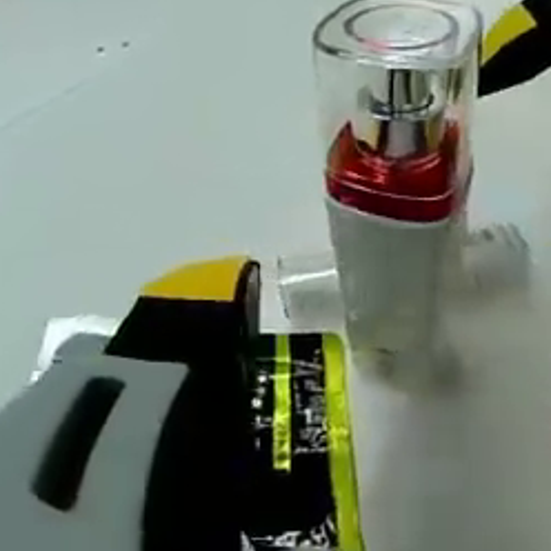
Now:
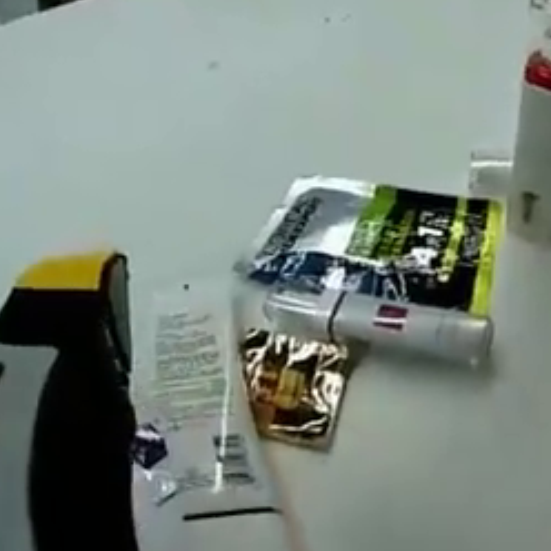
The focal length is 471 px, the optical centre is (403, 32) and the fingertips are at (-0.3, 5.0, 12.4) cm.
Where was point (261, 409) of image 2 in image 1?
out of view
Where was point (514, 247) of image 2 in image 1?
[376, 406]
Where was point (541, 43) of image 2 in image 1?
[352, 115]
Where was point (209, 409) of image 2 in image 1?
out of view
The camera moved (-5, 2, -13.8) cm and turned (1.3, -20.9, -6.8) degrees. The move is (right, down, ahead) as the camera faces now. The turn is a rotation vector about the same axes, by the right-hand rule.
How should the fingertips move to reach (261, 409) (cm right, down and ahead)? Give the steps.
Same point in image 1: out of view, so can't triangulate
Depth by eye ≈ 17.0 cm
Right of the camera ≈ -7.1 cm
Down from the camera ≈ 18.9 cm
Offset = (right, down, depth) − fingertips = (-7.1, 18.9, 17.0) − (-0.3, 5.0, 12.4) = (-6.8, 13.9, 4.6) cm
Between the fingers? no
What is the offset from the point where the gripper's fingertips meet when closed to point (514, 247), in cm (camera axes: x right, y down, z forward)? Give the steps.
Same point in image 1: (376, 406)
Lens distortion: too large to triangulate
Depth by eye ≈ 28.6 cm
Right of the camera ≈ 7.4 cm
Down from the camera ≈ 14.5 cm
Offset = (right, down, depth) − fingertips = (7.4, 14.5, 28.6) − (-0.3, 5.0, 12.4) = (7.7, 9.5, 16.2) cm
Between the fingers? no
